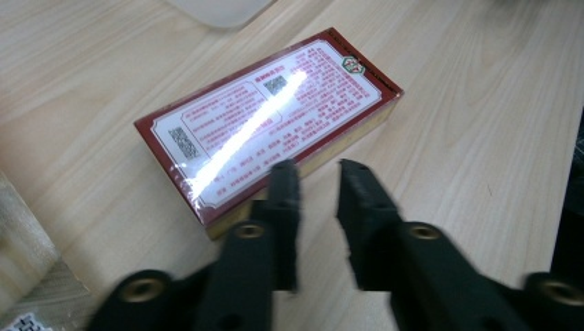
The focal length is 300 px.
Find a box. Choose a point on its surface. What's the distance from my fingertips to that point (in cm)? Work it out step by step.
Where the fingertips would meet: at (317, 185), depth: about 11.4 cm
Box: at (299, 104), depth: about 14.6 cm
Ahead = object depth - fingertip depth = 14.6 - 11.4 = 3.2 cm
Right of the fingertips: about -0.6 cm
Down from the fingertips: about -3.7 cm
Total distance = sqrt(ahead^2 + right^2 + down^2) = sqrt(3.2^2 + (-0.6)^2 + (-3.7)^2) = 4.9 cm
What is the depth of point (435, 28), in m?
0.221
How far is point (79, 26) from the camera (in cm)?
18.1
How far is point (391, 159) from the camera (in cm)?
16.6
